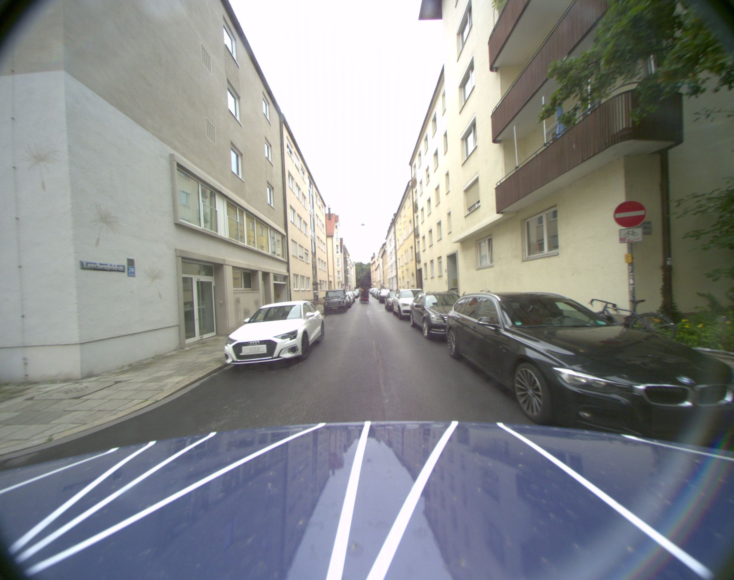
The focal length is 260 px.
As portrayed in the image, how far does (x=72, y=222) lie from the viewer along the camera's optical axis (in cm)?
513

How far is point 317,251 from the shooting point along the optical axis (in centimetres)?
3114

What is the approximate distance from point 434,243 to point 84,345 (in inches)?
819

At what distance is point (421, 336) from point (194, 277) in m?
9.18

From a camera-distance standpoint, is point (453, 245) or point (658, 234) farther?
point (453, 245)

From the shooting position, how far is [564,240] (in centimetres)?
765

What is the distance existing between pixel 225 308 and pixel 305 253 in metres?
14.7

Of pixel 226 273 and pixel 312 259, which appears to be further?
pixel 312 259

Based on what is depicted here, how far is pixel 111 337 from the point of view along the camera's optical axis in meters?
5.80

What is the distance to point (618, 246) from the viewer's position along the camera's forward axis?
604cm

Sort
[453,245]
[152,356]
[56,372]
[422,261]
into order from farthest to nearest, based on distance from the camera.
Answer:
1. [422,261]
2. [453,245]
3. [152,356]
4. [56,372]

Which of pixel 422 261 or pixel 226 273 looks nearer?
pixel 226 273

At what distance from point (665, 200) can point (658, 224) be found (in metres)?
0.59

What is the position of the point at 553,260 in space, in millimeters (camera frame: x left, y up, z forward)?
(-5816, 1031, 8102)

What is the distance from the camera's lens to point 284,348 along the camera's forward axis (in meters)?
5.59

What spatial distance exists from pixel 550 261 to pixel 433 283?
14.4m

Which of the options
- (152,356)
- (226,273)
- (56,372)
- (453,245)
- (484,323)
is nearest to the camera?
(484,323)

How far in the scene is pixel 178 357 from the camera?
7404 millimetres

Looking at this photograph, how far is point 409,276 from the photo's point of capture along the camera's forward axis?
114 ft

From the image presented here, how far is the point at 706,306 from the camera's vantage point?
5.81 meters

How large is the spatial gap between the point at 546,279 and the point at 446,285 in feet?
34.7

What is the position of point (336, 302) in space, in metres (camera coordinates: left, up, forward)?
(2.53, -0.71, 20.44)

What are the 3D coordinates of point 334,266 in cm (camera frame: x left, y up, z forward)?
(654, 519, 5015)
